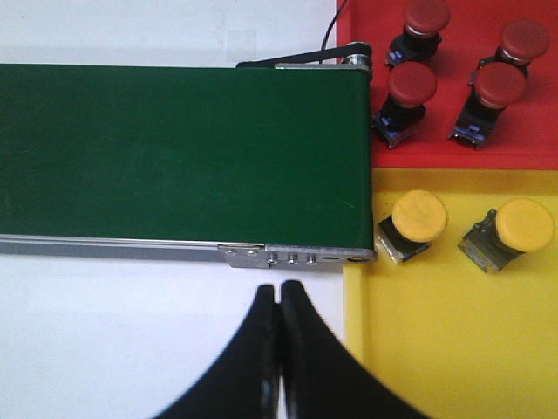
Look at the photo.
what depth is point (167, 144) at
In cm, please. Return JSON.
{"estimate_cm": 33.4}
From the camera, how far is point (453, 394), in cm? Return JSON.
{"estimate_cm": 32.6}
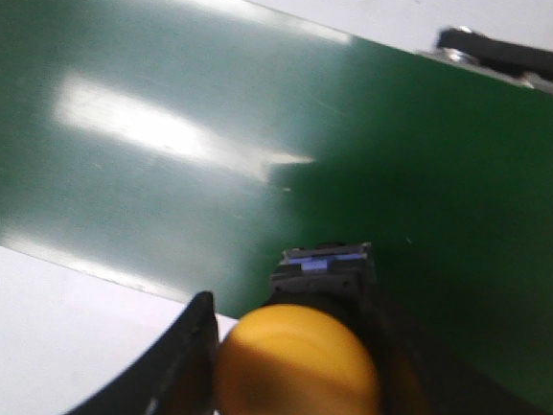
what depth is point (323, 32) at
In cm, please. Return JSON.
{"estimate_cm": 21.7}
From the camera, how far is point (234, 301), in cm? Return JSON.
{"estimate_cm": 22.9}
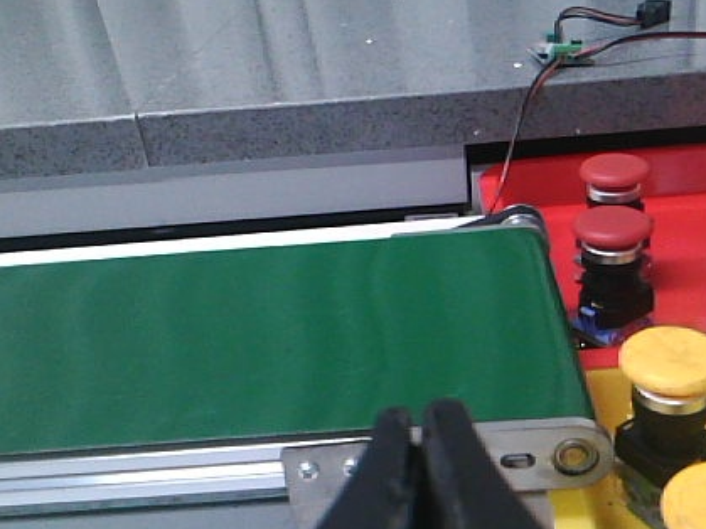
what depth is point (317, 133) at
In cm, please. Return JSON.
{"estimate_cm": 56.7}
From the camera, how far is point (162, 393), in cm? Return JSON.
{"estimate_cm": 32.9}
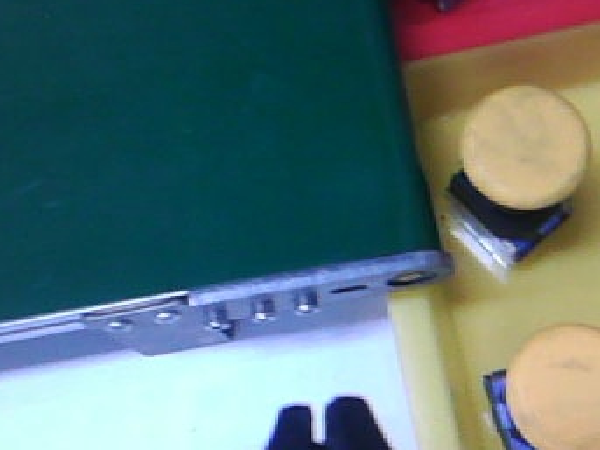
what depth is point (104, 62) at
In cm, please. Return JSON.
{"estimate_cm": 28.6}
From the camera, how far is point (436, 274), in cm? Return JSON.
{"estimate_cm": 26.5}
